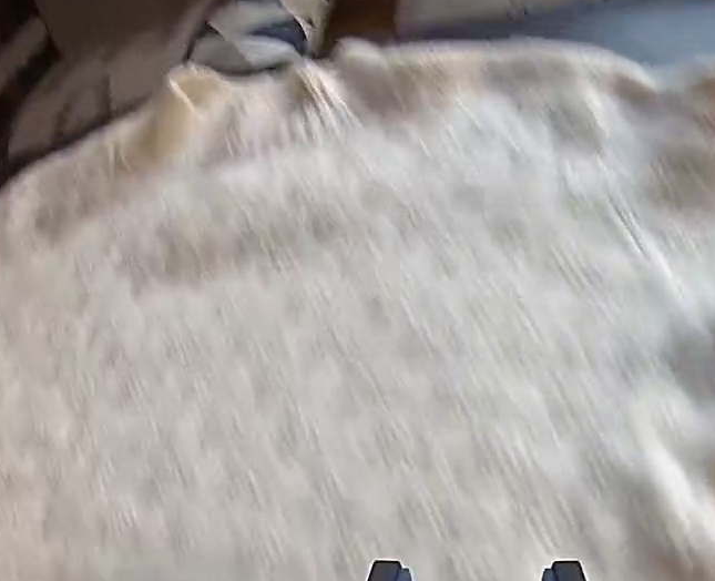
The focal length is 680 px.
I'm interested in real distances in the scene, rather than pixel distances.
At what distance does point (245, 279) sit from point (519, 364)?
117 mm

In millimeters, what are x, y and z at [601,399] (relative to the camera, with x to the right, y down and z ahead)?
(67, 30, 179)

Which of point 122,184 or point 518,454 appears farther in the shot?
point 122,184

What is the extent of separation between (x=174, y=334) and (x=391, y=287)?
0.091 m

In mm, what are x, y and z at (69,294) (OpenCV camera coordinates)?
(-142, -2, 315)

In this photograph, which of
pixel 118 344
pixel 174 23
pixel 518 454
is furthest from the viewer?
pixel 174 23

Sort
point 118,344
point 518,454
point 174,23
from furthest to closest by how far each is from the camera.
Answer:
1. point 174,23
2. point 118,344
3. point 518,454

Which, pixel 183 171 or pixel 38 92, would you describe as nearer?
pixel 183 171

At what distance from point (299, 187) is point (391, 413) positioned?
0.396 ft

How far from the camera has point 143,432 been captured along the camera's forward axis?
239 millimetres

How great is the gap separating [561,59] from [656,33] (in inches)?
2.74

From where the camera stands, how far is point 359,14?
2.717ft

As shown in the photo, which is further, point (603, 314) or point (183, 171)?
point (183, 171)

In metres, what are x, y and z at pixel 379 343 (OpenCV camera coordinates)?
(0.007, 0.017, 0.222)

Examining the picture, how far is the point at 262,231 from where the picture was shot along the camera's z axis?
280 millimetres

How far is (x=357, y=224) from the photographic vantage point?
0.259m

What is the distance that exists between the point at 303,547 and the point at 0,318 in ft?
0.772

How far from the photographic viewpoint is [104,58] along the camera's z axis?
0.807m

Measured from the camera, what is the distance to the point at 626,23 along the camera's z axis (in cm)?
32.3

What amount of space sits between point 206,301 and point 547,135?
14.7 cm

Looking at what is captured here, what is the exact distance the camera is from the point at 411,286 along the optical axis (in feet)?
0.754

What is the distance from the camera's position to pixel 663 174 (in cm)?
22.4

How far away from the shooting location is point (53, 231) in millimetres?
363
